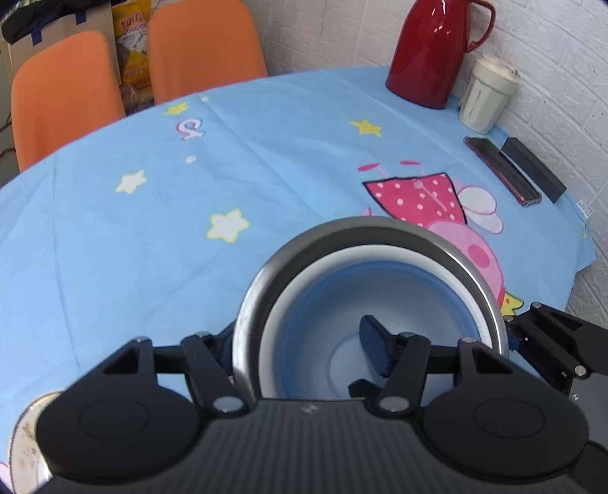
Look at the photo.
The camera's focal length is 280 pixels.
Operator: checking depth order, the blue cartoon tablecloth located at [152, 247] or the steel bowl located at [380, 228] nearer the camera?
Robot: the steel bowl
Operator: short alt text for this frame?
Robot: Gripper over bowls on a cartoon-print table
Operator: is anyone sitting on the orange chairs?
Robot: No, the chairs are empty.
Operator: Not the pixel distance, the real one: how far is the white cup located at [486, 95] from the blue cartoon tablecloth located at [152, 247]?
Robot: 56.9 centimeters
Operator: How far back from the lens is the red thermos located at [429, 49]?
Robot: 39.2 centimeters
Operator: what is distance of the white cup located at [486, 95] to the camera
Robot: 39.0 centimeters
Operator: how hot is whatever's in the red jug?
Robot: can't tell from a photo
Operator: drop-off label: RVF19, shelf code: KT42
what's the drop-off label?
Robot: RVF19
